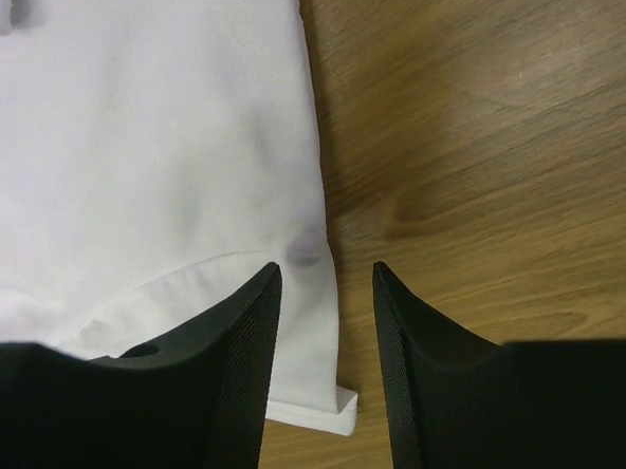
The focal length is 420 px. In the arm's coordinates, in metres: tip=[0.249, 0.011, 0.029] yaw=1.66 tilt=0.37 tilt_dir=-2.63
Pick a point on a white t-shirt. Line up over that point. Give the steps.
White t-shirt: pixel (161, 151)
Spot straight below the gripper: (333, 243)
Offset right in the image ≈ -0.064 m
Offset up in the image ≈ 0.037 m
Image right, in the arm's axes = (cos(yaw), sin(yaw)) = (cos(1.66), sin(1.66)) = (-0.089, 0.996)
Image up, in the arm's axes = (-sin(yaw), cos(yaw)) = (-0.996, -0.089)
Move = offset right × image right + offset up × image up = -0.064 × (-0.089, 0.996) + 0.037 × (-0.996, -0.089) = (-0.031, -0.067) m
Goal = tip + move = (0.249, 0.011) + (-0.031, -0.067) = (0.218, -0.056) m
Length of the move = √((-0.031)² + (-0.067)²) = 0.074 m
Lined up before moving (within 0.02 m)? 0.074 ≥ 0.02, so no
